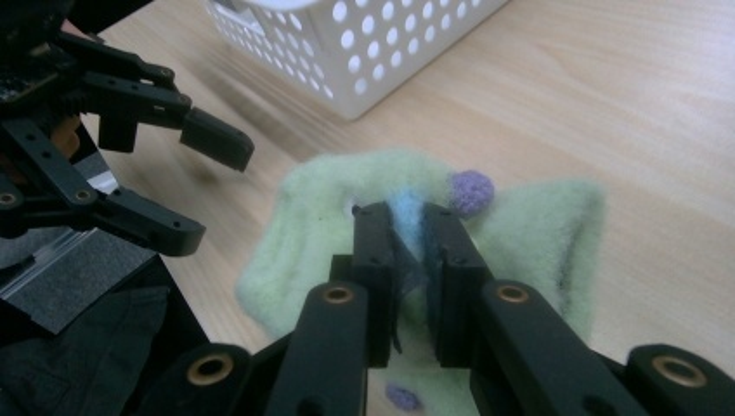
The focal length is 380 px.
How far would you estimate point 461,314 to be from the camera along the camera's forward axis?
76 mm

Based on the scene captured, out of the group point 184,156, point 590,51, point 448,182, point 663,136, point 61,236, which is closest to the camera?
point 448,182

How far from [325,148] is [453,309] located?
177mm

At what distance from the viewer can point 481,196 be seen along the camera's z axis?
4.92 inches

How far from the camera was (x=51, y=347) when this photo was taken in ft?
1.013

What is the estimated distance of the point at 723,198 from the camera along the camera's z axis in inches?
6.27

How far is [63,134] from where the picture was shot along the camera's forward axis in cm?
19.6

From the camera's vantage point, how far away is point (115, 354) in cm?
27.3

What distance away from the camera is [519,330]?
60 millimetres

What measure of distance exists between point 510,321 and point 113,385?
0.988 ft

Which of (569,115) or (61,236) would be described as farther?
(61,236)

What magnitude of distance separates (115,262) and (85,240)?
18.2 cm

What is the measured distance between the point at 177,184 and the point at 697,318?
11.01 inches

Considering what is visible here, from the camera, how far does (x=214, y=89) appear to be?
1.014ft

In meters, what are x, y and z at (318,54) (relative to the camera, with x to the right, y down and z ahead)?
(-0.026, -0.083, 0.203)

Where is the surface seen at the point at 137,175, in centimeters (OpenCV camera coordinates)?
(-16.5, -2.3, 26.9)

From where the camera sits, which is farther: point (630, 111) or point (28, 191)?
point (630, 111)

